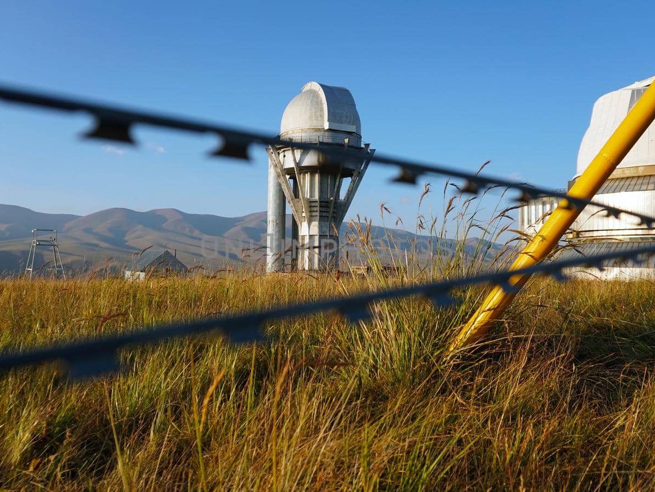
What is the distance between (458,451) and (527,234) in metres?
1.63

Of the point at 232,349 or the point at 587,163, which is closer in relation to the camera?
the point at 232,349

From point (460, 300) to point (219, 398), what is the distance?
4.91 feet

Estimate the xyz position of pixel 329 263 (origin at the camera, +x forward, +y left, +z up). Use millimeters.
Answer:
(4891, -17, -174)

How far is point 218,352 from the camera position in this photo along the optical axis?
276 cm

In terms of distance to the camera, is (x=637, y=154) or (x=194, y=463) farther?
(x=637, y=154)

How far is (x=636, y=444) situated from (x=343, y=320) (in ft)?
5.78

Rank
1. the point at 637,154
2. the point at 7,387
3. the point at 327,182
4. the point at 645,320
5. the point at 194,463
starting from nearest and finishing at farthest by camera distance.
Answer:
the point at 194,463, the point at 7,387, the point at 645,320, the point at 637,154, the point at 327,182

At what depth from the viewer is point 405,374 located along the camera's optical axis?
2594mm

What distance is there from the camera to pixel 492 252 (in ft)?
11.8

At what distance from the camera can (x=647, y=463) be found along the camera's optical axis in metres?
2.00

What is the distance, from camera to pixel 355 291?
3833 mm

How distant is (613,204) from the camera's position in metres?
16.5

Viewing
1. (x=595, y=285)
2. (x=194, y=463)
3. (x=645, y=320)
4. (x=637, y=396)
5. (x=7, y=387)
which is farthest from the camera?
(x=595, y=285)

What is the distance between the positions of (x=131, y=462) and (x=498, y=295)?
192 cm

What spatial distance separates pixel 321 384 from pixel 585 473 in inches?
43.2

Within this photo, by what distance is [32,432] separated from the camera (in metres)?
1.99

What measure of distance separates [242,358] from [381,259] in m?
1.32

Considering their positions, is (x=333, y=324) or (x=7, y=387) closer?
(x=7, y=387)

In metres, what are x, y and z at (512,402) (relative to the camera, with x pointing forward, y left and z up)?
(2.39, -0.88, -0.75)

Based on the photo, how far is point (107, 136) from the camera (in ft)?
2.67

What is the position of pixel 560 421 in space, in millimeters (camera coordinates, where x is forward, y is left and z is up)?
(2305, -1076, -807)

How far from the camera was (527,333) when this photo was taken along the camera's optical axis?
326cm
